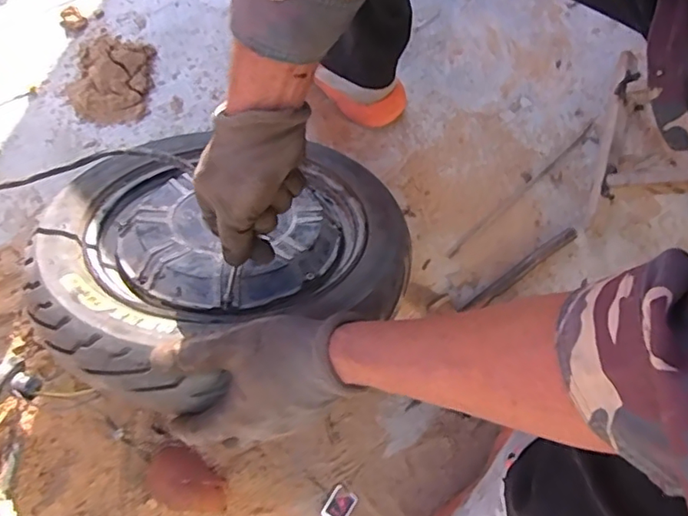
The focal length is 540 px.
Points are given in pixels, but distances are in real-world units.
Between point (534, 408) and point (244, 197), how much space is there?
0.242 m

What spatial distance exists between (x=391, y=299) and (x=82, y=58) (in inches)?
24.07

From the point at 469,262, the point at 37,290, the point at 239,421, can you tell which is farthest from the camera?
the point at 469,262

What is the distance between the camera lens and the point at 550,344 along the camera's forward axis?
291 mm

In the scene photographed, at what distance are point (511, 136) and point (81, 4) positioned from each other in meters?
0.691

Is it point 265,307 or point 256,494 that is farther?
point 256,494

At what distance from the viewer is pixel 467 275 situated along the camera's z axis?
2.247 ft

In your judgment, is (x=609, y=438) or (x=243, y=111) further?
(x=243, y=111)

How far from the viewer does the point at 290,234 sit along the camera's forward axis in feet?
1.779

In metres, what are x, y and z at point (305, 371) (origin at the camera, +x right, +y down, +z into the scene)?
(-0.025, 0.079, 0.396)

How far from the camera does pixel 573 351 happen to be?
273 millimetres

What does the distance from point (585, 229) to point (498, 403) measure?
0.448 metres

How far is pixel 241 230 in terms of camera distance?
42.7 centimetres

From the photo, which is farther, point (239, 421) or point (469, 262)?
point (469, 262)

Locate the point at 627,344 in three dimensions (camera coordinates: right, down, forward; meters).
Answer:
(0.134, 0.040, 0.243)

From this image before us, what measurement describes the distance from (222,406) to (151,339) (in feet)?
0.249

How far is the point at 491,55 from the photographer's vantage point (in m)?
0.761

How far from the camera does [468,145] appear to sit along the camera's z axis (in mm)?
728

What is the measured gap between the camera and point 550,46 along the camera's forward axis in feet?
2.533

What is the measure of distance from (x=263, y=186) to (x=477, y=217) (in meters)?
0.388

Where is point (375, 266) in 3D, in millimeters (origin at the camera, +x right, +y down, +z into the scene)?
(33, 7, 510)

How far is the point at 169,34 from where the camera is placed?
81.8 centimetres

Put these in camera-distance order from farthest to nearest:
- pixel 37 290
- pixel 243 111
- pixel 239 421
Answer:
pixel 37 290 > pixel 239 421 > pixel 243 111
